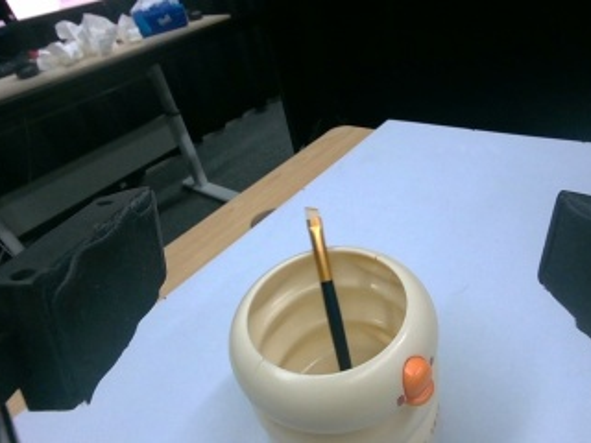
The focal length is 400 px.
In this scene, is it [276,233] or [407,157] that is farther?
[407,157]

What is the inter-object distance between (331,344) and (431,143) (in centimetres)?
34.8

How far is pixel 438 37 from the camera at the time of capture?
3.232ft

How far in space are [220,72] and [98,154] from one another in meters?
1.095

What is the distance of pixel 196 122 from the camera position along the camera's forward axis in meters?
2.456

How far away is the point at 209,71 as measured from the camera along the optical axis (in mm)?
2431

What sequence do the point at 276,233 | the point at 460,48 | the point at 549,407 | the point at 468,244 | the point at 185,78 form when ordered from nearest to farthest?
the point at 549,407 → the point at 468,244 → the point at 276,233 → the point at 460,48 → the point at 185,78

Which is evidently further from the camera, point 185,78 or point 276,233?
point 185,78

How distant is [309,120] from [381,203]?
1254 mm

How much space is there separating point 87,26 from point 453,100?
1041 mm

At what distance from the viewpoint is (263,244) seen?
41.4 centimetres

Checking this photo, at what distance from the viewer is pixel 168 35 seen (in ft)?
3.953

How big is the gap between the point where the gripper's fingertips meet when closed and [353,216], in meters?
0.311

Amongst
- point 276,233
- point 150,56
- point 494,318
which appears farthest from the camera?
point 150,56

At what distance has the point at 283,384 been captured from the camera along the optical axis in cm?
16.9

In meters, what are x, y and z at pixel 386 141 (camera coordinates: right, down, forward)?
(0.126, -0.110, 0.542)

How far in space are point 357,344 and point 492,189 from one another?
0.821ft

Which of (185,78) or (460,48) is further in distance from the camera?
(185,78)

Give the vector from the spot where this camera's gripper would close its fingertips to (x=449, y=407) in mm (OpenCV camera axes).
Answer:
(76, 111, 127)

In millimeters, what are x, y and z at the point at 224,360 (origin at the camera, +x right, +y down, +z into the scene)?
(-53, 105, 306)

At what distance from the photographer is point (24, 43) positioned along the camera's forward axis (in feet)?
4.375

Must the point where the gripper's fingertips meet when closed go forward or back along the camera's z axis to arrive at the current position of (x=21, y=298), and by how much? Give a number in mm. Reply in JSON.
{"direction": "back", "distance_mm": 49}

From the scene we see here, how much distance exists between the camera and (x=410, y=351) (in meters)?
0.167

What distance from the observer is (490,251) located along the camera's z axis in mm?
333

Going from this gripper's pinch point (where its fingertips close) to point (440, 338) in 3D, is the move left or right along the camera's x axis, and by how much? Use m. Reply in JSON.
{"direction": "right", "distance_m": 0.085}

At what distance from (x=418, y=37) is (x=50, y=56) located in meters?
0.989

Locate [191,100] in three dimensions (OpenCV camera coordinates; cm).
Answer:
(-60.4, -70.7, 238.6)
